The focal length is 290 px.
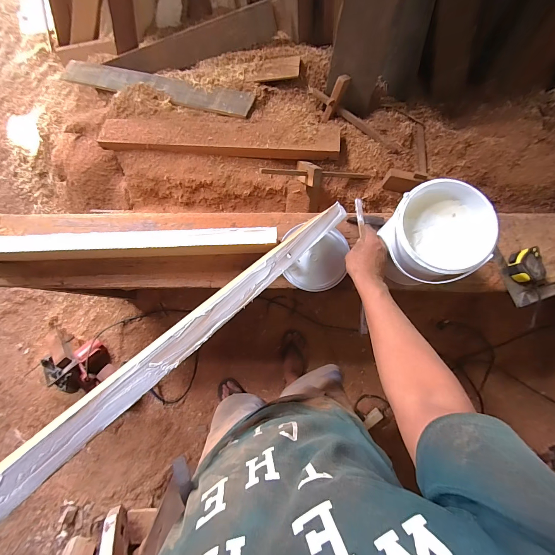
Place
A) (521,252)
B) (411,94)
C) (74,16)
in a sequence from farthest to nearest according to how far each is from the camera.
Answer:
(74,16), (411,94), (521,252)

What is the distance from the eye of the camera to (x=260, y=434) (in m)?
0.420

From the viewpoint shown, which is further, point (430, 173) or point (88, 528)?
point (88, 528)

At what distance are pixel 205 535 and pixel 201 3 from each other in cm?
141.6

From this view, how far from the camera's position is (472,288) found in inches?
27.98

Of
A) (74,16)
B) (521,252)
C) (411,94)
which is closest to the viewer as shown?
(521,252)

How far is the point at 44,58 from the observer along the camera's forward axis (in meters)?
1.448

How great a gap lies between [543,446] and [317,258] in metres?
1.476

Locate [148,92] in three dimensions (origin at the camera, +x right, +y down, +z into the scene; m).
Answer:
(-0.437, -0.625, 0.984)

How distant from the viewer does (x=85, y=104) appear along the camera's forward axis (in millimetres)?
1305

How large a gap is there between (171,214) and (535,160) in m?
1.103

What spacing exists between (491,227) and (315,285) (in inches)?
14.50

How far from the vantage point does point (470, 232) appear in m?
0.560

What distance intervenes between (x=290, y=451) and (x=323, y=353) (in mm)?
1032

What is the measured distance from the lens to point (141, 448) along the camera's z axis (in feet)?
4.369

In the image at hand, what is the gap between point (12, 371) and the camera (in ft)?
4.619

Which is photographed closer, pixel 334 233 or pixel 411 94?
pixel 334 233

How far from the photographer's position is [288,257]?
0.539 m

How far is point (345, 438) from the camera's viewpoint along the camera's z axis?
42.6 cm

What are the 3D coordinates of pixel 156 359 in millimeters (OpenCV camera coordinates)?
(-158, 107, 379)

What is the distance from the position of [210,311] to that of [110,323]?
1.169 m

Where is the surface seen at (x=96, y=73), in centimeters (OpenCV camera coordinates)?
(-66.2, -74.7, 106.4)

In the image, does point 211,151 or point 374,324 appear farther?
point 211,151
